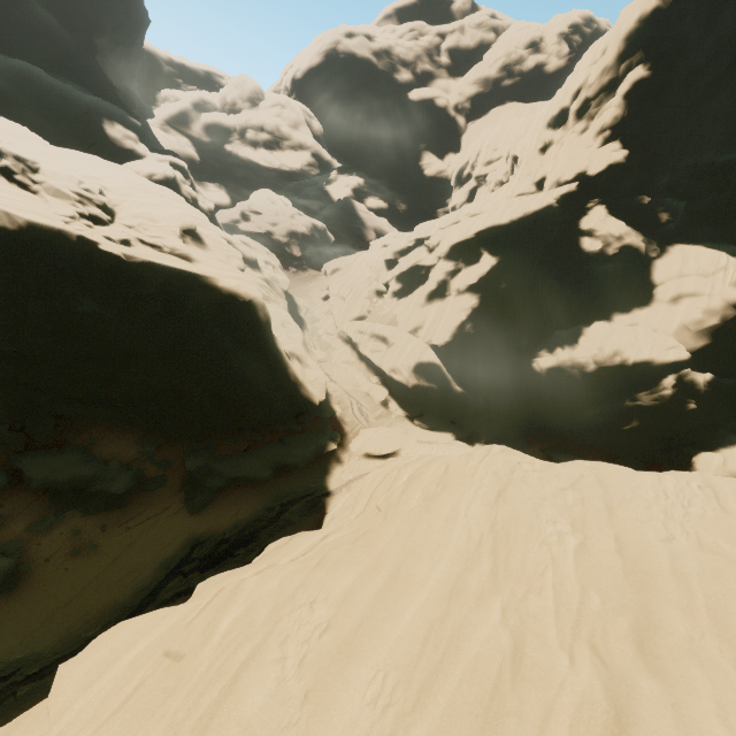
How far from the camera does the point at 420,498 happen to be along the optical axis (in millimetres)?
13266

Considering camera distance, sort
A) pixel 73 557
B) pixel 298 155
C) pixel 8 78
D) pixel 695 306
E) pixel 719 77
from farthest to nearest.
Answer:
pixel 298 155 → pixel 8 78 → pixel 719 77 → pixel 695 306 → pixel 73 557

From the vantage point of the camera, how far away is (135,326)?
18.4m

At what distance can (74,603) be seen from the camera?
1595 centimetres

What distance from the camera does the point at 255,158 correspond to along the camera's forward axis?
71688 millimetres

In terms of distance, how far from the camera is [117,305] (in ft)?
58.6

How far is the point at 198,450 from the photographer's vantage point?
69.7ft

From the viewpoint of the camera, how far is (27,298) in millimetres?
15219

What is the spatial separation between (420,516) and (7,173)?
23538mm

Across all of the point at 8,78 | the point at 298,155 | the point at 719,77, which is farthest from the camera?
the point at 298,155

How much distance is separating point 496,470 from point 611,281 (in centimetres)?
2564

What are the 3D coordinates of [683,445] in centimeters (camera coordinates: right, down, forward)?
(2214, 544, 2581)

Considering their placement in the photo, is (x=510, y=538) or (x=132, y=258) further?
(x=132, y=258)

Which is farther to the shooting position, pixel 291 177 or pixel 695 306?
pixel 291 177

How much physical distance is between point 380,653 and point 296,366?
20749 mm

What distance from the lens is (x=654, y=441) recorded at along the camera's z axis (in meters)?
27.5

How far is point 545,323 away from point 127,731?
32453 mm

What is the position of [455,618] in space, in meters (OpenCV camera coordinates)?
(1.83, 5.21, 7.67)

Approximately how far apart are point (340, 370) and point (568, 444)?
21214 millimetres

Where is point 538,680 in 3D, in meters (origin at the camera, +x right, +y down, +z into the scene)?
(2.99, 5.46, 6.43)

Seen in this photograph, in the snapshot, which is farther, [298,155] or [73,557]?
[298,155]

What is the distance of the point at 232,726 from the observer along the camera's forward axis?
21.4 feet

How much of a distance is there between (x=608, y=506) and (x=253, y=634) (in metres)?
9.79
